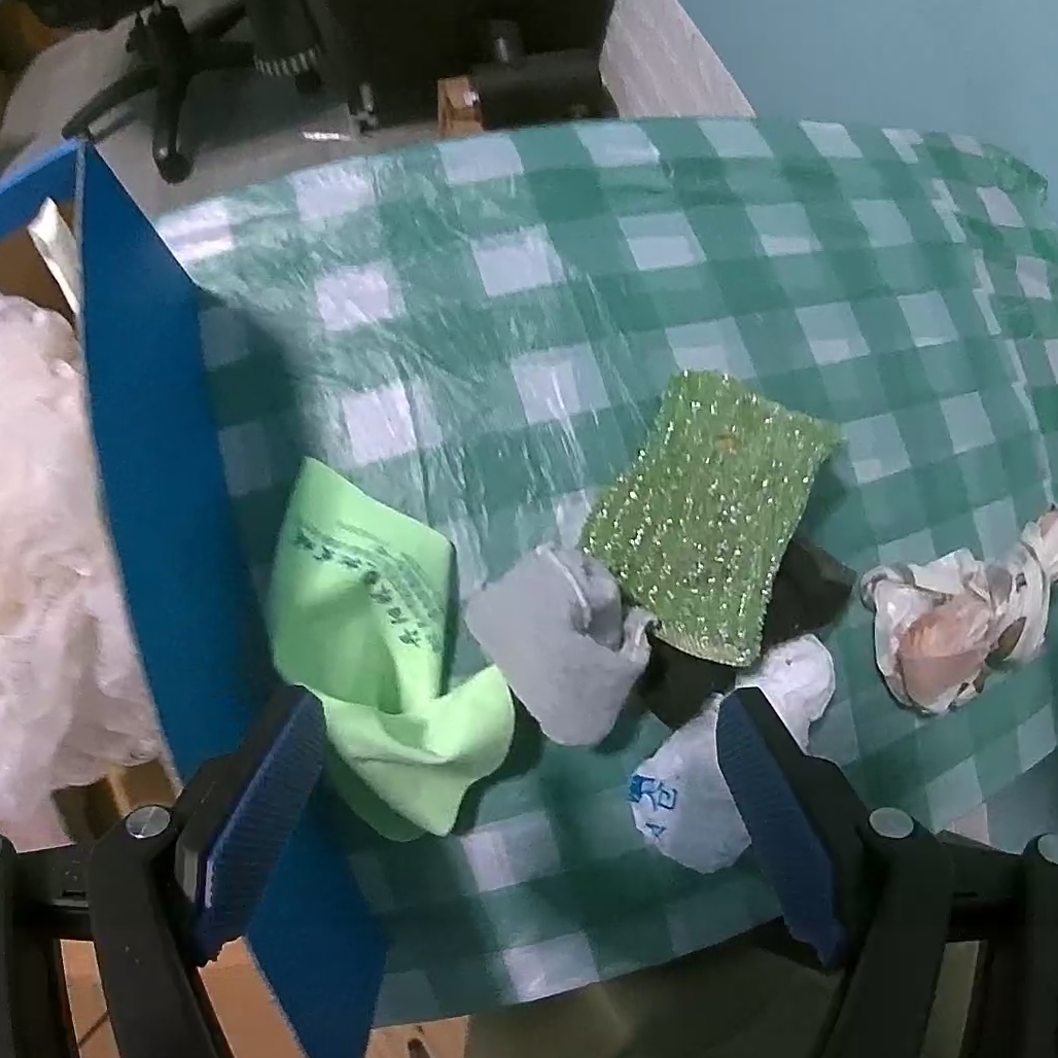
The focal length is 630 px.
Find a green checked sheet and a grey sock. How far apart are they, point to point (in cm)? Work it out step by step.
Green checked sheet: pixel (466, 322), depth ≈ 25.3 cm
Grey sock: pixel (552, 624), depth ≈ 19.3 cm
Gap in the image plane ≈ 11.9 cm
Depth gap = 25.3 - 19.3 = 6.0 cm
Straight-line distance = √(gap in the image plane² + depth gap²) = √(11.9² + 6.0²) = 13.3 cm
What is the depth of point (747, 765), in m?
0.095
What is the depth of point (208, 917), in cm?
6.0
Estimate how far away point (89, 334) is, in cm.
13.3
